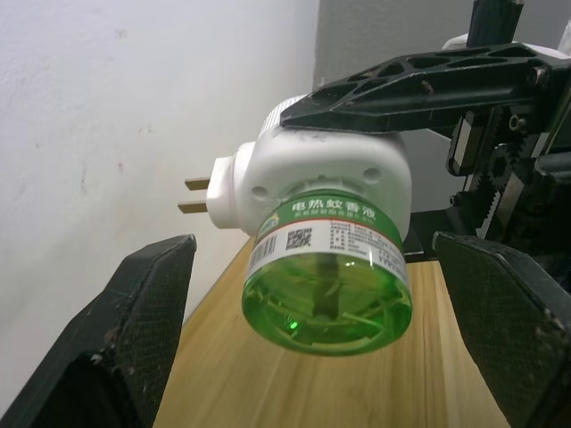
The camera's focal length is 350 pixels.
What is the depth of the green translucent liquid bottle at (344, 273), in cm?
8.1
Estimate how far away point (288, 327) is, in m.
0.088
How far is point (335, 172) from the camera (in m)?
0.093
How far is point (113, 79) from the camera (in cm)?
20.5
